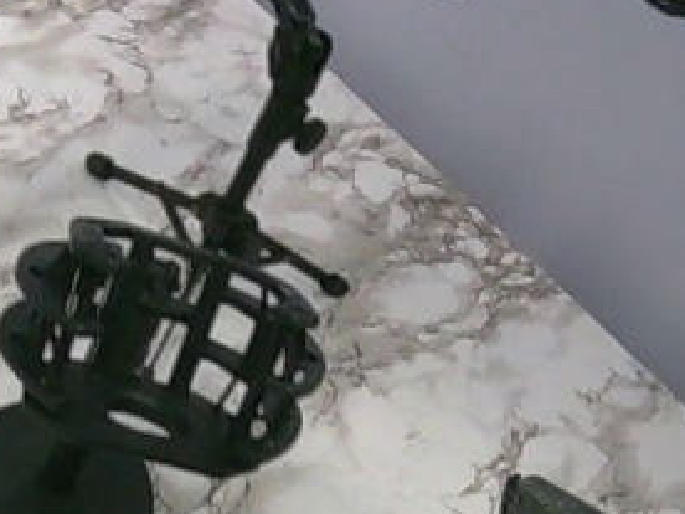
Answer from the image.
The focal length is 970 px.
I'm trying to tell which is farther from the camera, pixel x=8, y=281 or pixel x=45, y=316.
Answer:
Pixel x=8, y=281.
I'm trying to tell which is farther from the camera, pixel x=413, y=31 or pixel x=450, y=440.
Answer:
Pixel x=413, y=31.
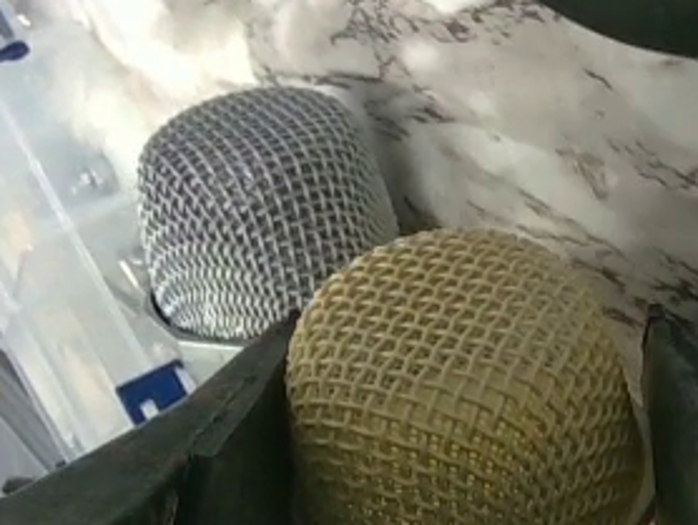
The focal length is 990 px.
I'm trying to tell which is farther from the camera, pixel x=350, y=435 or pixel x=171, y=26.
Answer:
Pixel x=171, y=26.
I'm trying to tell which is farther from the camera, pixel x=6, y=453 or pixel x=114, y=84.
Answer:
Pixel x=6, y=453.
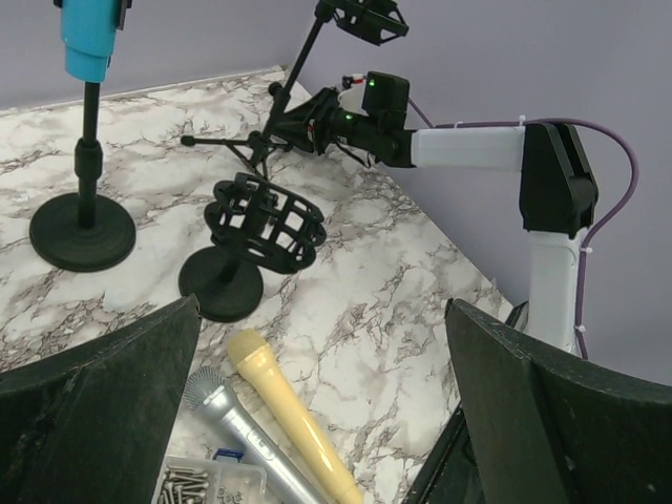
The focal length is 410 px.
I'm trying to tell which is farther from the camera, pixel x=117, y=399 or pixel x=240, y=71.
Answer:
Pixel x=240, y=71.
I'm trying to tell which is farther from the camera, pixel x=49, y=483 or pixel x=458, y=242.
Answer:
Pixel x=458, y=242.
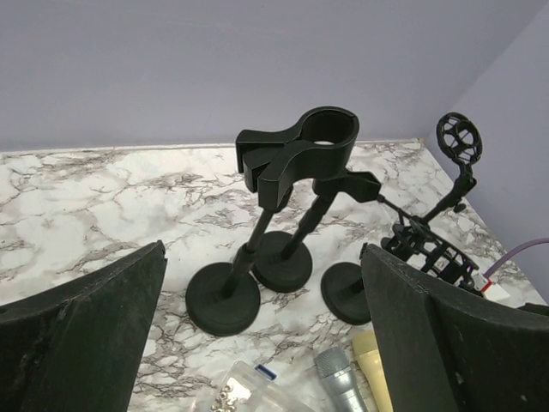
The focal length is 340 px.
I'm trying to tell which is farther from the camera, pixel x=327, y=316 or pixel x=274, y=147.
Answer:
Pixel x=327, y=316.
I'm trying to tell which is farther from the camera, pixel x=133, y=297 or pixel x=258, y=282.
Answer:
Pixel x=258, y=282.
